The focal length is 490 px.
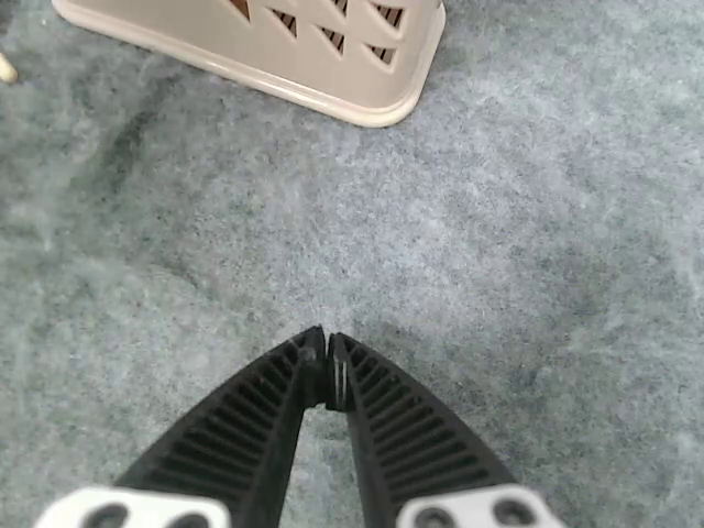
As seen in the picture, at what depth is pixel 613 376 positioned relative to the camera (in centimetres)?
16.2

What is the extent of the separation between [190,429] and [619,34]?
22.0 cm

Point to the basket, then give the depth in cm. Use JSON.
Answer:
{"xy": [363, 77], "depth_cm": 16.4}

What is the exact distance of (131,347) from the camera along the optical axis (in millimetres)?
152

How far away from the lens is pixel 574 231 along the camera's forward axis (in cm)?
17.8

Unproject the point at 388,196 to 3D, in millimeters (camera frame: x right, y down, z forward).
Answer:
(9, -24, 176)

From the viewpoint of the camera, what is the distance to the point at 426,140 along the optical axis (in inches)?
7.26

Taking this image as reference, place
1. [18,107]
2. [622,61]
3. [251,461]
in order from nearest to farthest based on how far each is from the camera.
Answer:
[251,461] → [18,107] → [622,61]

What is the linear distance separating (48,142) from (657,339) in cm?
21.6

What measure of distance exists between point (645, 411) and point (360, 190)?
4.65 inches

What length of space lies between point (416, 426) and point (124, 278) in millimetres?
110

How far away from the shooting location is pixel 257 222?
168 mm

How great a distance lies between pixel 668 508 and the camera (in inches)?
5.93

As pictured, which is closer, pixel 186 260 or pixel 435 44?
pixel 186 260

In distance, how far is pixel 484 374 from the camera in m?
0.159

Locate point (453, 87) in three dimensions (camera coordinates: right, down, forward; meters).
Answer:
(0.035, -0.069, 0.192)

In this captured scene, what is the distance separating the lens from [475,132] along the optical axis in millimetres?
187

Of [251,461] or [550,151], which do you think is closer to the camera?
[251,461]
